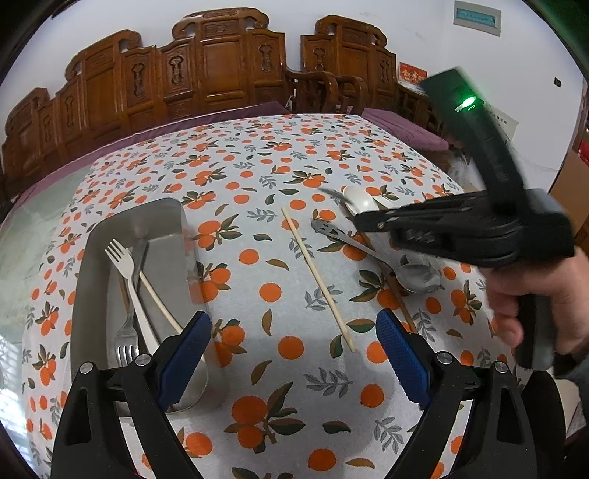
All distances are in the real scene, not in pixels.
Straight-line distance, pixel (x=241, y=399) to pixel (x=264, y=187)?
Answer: around 275 mm
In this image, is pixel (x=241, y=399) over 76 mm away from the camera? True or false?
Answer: true
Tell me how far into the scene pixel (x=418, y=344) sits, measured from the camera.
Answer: around 81 mm
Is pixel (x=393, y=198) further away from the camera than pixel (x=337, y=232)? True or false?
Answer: true
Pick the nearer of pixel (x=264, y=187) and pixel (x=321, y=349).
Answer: pixel (x=321, y=349)
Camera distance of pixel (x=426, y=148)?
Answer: around 880 mm
